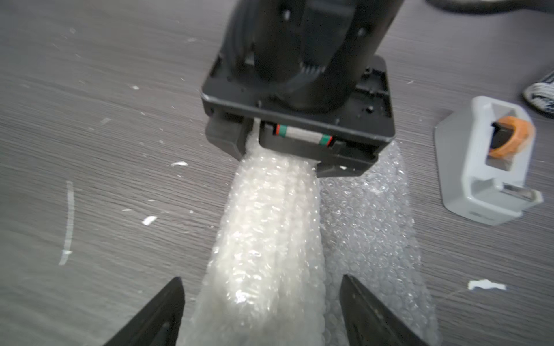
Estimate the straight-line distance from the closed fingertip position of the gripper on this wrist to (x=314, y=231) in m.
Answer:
0.040

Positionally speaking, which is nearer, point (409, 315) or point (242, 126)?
point (242, 126)

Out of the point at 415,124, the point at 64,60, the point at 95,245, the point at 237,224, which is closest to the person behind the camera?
the point at 237,224

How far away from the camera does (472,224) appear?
0.184m

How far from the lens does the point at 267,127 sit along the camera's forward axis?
9.6 cm

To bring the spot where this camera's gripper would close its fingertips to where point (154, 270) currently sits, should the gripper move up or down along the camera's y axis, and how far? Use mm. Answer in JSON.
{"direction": "down", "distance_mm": 25}

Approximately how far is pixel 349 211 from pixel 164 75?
0.913ft

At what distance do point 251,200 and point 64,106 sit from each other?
0.934 ft

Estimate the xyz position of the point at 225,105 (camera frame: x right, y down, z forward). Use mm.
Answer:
(-19, -29, 89)

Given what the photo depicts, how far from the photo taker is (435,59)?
28.4 cm

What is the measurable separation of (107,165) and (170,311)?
0.619 ft

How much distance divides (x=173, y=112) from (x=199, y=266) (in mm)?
168

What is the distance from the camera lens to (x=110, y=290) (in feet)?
0.515

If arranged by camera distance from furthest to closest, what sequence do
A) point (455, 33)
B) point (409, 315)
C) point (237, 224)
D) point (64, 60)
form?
point (455, 33) → point (64, 60) → point (409, 315) → point (237, 224)

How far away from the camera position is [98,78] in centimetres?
25.8

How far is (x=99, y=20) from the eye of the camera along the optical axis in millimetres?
314

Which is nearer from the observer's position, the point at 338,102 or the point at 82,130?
the point at 338,102

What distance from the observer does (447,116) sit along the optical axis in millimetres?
239

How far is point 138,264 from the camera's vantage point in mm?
165

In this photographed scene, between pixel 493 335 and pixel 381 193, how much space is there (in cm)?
12.2

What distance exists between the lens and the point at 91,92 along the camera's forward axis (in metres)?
0.247

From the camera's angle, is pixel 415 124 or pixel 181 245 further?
pixel 415 124

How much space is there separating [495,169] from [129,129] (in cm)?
37.1

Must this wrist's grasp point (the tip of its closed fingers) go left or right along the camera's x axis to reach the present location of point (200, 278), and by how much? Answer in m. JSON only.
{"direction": "left", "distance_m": 0.056}

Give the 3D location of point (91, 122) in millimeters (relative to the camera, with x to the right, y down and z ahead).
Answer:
(-207, -57, 227)

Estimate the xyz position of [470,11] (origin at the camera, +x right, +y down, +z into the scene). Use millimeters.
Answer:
(360, -270, 345)

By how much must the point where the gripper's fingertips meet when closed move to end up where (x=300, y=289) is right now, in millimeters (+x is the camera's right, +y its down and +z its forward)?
(16, 4, 4)
